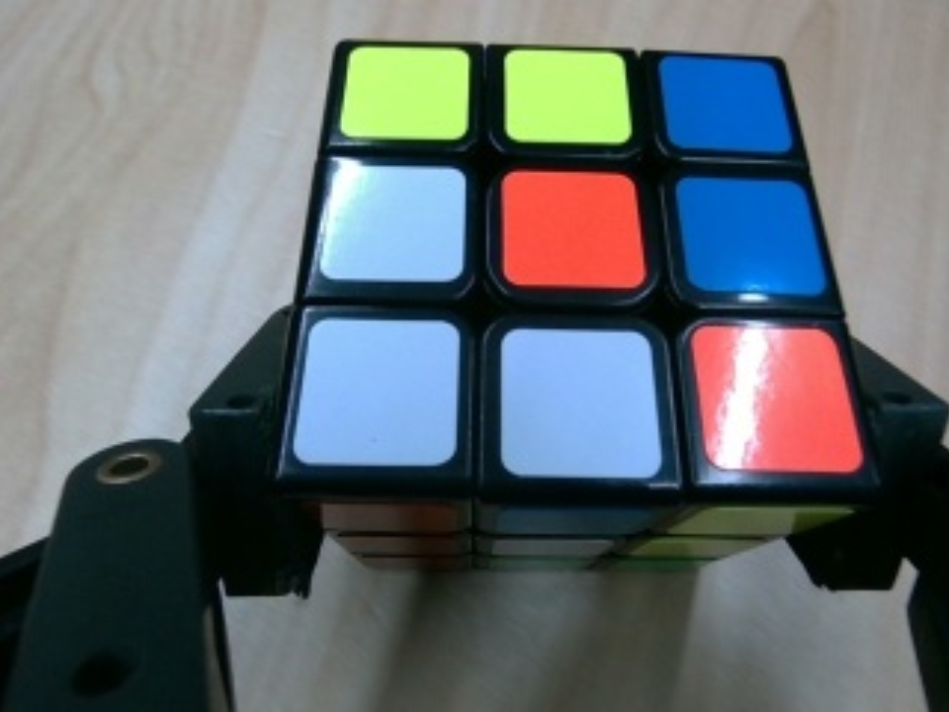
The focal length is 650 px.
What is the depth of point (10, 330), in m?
0.124
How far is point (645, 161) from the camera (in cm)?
7.9
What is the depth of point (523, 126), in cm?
7.8
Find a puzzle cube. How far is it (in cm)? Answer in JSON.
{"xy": [576, 268], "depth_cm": 7.0}
